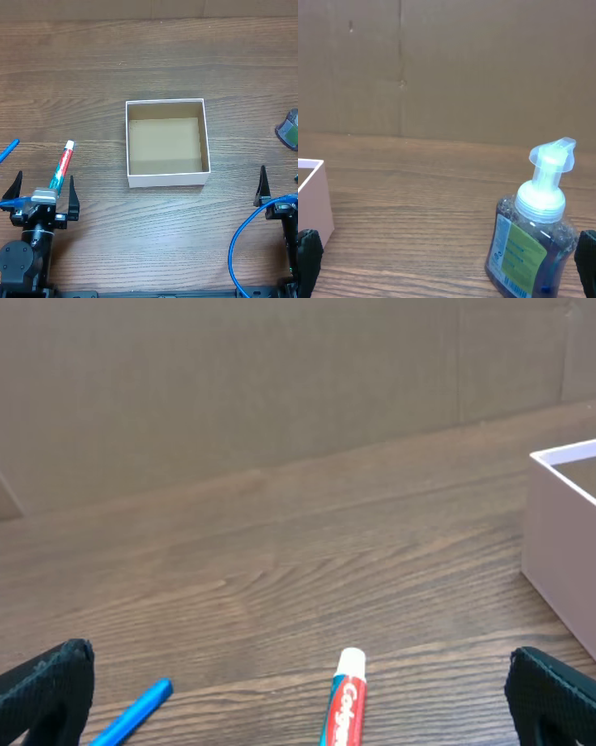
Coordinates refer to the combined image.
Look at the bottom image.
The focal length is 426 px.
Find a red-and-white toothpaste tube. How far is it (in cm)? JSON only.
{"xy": [342, 701], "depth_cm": 24.9}
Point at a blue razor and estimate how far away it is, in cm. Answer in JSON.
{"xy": [132, 713], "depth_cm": 28.0}
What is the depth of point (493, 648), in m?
0.282
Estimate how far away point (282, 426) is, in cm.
58.7
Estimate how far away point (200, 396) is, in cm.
55.8
